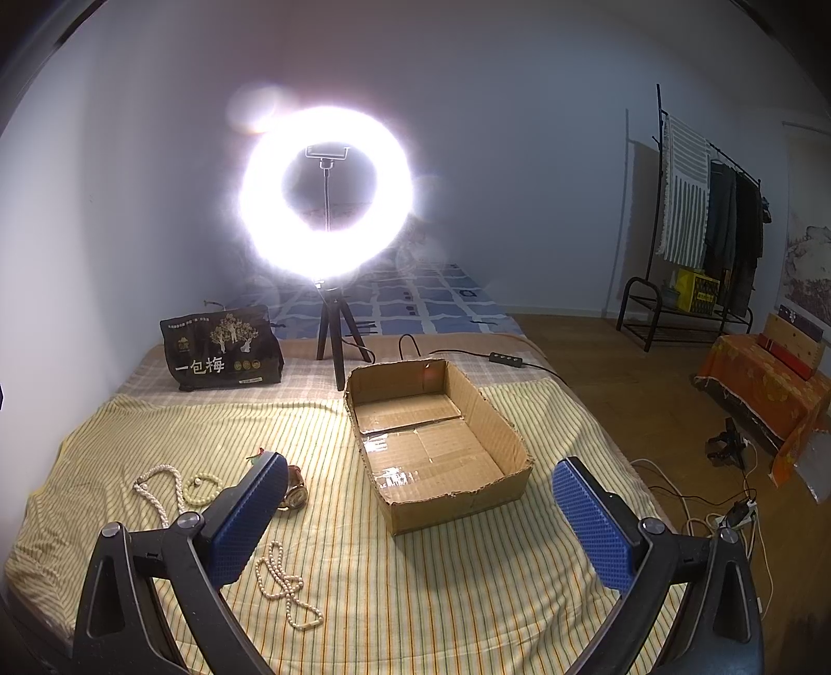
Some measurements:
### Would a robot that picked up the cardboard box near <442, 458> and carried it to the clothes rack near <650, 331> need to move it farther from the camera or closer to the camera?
Farther.

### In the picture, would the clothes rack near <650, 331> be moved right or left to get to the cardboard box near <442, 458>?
Left.

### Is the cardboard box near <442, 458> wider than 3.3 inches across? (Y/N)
Y.

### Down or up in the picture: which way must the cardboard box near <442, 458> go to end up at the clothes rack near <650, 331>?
Up.

